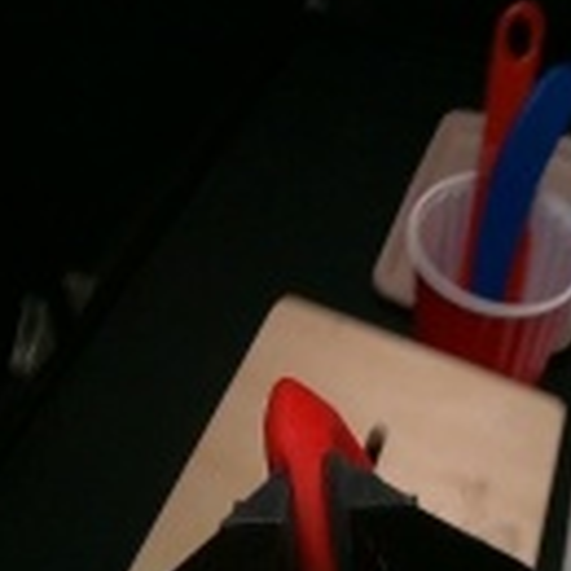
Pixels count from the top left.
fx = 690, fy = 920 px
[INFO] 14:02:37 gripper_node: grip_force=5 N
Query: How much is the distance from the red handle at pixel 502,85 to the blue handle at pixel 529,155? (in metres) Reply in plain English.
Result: The segment joining the red handle at pixel 502,85 and the blue handle at pixel 529,155 has a length of 0.039 m.
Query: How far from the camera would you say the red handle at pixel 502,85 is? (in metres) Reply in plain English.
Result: The distance between the lens and the red handle at pixel 502,85 is 0.442 m.
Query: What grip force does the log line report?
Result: 5 N
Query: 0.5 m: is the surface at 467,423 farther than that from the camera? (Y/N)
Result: N
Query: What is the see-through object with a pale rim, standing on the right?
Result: A plastic cup.
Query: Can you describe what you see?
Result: My gripper is holding a red object over a light wooden board on a dark surface, with a clear and red cup holding red and blue utensils to the right.
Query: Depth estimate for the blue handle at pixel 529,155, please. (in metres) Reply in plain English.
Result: The blue handle at pixel 529,155 has a depth from the camera of 0.428 m.
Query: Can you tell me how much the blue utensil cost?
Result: No, I can't tell its price from the picture.
